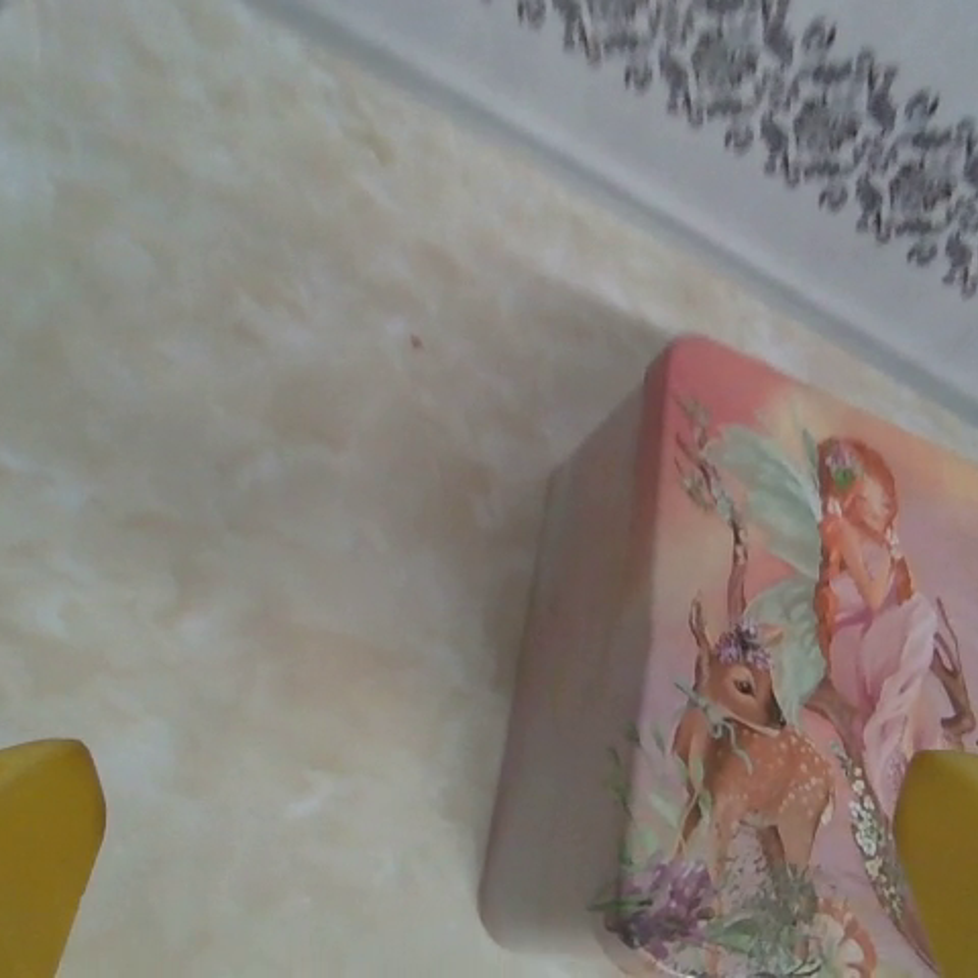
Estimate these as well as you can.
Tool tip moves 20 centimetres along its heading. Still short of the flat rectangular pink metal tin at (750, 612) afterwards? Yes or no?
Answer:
no
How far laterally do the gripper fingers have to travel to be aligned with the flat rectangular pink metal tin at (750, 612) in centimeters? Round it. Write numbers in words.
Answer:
right seven centimetres
